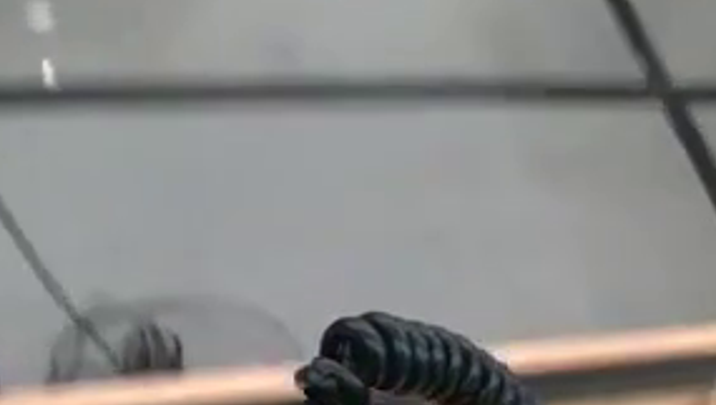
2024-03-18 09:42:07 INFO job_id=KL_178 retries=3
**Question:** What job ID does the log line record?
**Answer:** The log line records the job ID KL_178.

**Question:** Need depth of the spot at column 466, row 391 from the camera.
**Answer:** ~0.4 ft

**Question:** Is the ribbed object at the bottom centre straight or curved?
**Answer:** It is curved, bending down toward the right.

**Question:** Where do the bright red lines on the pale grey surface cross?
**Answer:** The lines on the grey surface are dark grey or black, not red, and two of them cross near the upper right.

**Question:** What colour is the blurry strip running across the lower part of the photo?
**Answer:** The strip is a light orange or peach colour, with a darker band below it on the right.

